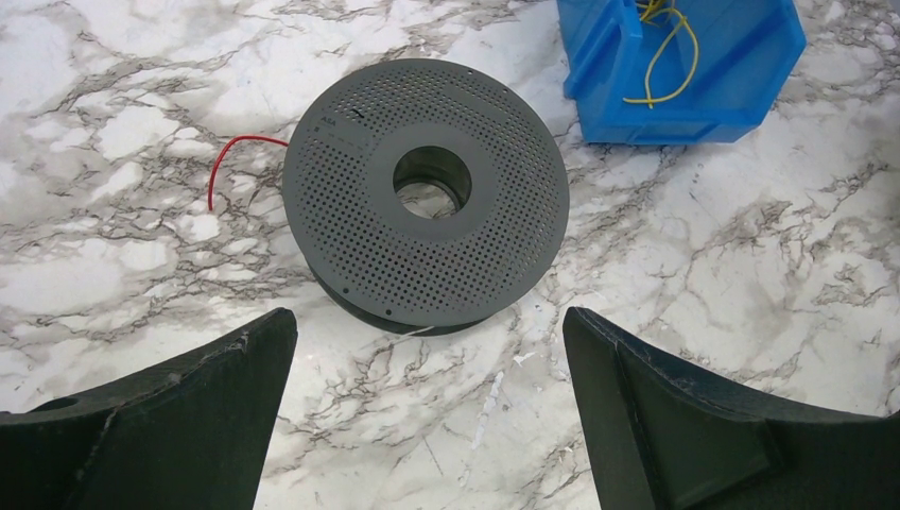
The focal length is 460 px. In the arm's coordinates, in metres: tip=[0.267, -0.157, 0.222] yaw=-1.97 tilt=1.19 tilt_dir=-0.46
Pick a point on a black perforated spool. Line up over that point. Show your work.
Black perforated spool: at (417, 121)
Spot straight below the gripper: (396, 371)
Gap right in the image ≈ 0.004 m
Gap up in the image ≈ 0.167 m
Image right, in the arm's axes = (cos(yaw), sin(yaw)) = (cos(-1.97), sin(-1.97)) = (-0.389, -0.921)
Image up, in the arm's axes = (-sin(yaw), cos(yaw)) = (0.921, -0.389)
Move = gap right × image right + gap up × image up = 0.004 × (-0.389, -0.921) + 0.167 × (0.921, -0.389) = (0.152, -0.069) m
Target = tip + move = (0.267, -0.157) + (0.152, -0.069) = (0.419, -0.226) m
Length of the move = √(0.152² + (-0.069)²) = 0.167 m
Lined up before the move (within 0.02 m)? 0.167 ≥ 0.02, so no
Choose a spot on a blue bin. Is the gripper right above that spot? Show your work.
Blue bin: at (748, 31)
Spot straight below the gripper: (396, 371)
Gap right in the image ≈ 0.285 m
Gap up in the image ≈ 0.277 m
Image right, in the arm's axes = (cos(yaw), sin(yaw)) = (cos(-1.97), sin(-1.97)) = (-0.389, -0.921)
Image up, in the arm's axes = (-sin(yaw), cos(yaw)) = (0.921, -0.389)
Move = gap right × image right + gap up × image up = 0.285 × (-0.389, -0.921) + 0.277 × (0.921, -0.389) = (0.144, -0.370) m
Target = tip + move = (0.267, -0.157) + (0.144, -0.370) = (0.411, -0.527) m
Length of the move = √(0.144² + (-0.370)²) = 0.397 m
Lined up (within 0.02 m)? 0.397 ≥ 0.02, so no
